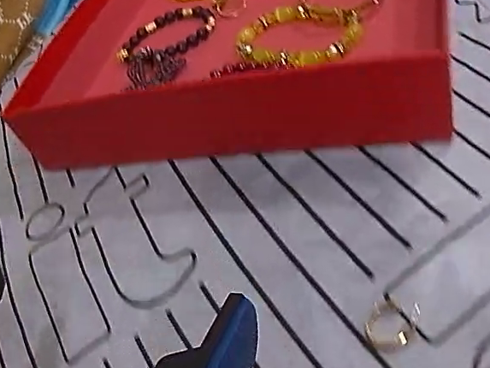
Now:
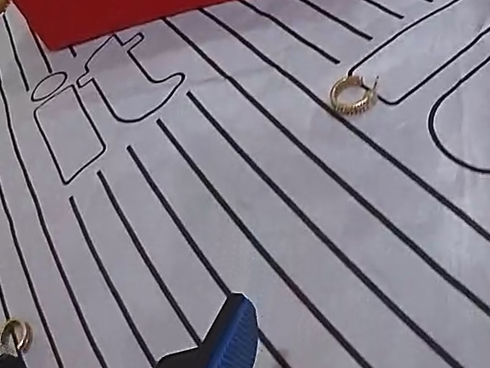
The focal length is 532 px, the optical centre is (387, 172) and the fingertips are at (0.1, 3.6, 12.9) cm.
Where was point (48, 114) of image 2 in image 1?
[44, 262]
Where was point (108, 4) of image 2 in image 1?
[108, 138]
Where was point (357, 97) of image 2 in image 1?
[395, 329]
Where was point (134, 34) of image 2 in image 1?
[138, 176]
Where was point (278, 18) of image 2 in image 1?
[302, 195]
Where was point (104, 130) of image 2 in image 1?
[107, 306]
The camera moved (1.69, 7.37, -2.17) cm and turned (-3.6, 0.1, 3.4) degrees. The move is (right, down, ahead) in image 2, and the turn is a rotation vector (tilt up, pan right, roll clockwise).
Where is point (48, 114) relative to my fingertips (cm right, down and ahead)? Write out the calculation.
Match in image 1: (44, 262)
Lens distortion: too large to triangulate
Depth ≈ 24.9 cm
Right of the camera ≈ -18.8 cm
Down from the camera ≈ -3.2 cm
From the fingertips = (right, down, depth) − fingertips = (-18.8, -3.2, 24.9) − (0.1, 3.6, 12.9) = (-18.9, -6.8, 12.0) cm
Between the fingers? no
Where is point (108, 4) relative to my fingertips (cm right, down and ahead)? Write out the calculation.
Match in image 1: (108, 138)
Lens distortion: too large to triangulate
Depth ≈ 26.3 cm
Right of the camera ≈ -16.0 cm
Down from the camera ≈ -9.6 cm
From the fingertips = (right, down, depth) − fingertips = (-16.0, -9.6, 26.3) − (0.1, 3.6, 12.9) = (-16.1, -13.2, 13.4) cm
Between the fingers? no
